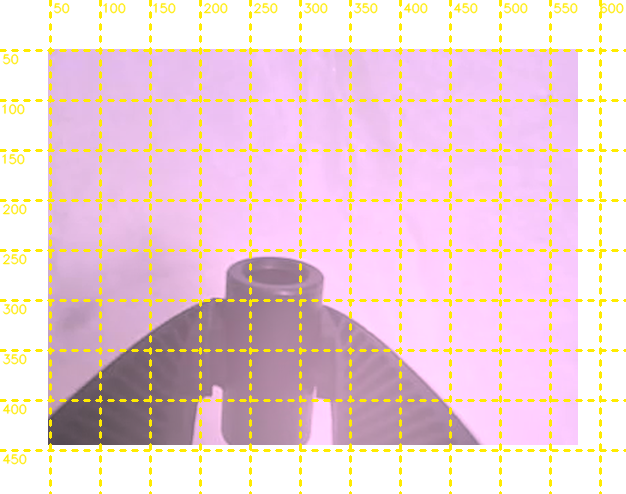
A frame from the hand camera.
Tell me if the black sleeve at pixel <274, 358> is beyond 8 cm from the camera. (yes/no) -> Yes.
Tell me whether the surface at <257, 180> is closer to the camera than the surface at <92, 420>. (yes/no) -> No.
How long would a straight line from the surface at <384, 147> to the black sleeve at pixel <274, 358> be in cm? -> 8
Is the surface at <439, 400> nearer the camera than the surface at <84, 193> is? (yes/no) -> Yes.
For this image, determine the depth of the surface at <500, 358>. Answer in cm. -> 17
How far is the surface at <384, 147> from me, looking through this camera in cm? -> 18
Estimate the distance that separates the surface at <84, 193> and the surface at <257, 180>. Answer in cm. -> 5
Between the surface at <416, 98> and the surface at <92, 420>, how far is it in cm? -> 13
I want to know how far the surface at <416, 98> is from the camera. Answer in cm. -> 19
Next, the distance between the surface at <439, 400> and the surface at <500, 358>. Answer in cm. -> 8
